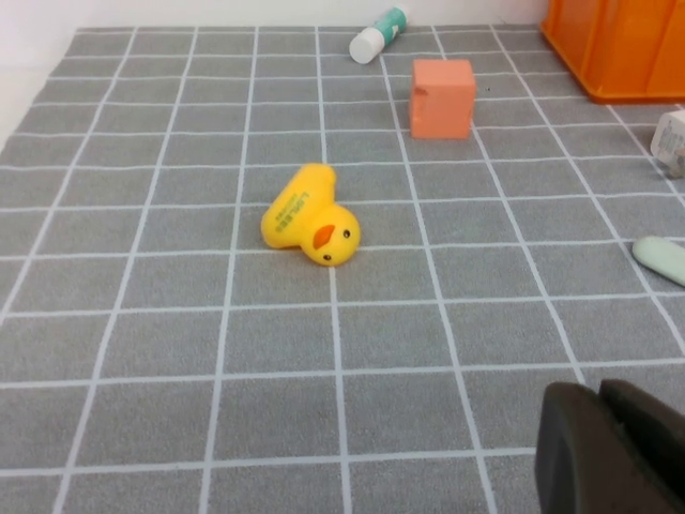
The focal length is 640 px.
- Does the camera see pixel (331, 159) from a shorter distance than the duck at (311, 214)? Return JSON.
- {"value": false}
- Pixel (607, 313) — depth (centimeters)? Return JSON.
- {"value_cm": 29.7}
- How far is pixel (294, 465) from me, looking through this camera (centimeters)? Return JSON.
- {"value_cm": 23.6}
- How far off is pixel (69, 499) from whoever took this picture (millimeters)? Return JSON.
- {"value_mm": 226}
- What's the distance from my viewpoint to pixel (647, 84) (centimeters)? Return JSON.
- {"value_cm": 44.8}
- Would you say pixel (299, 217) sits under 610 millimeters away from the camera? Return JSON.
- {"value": true}
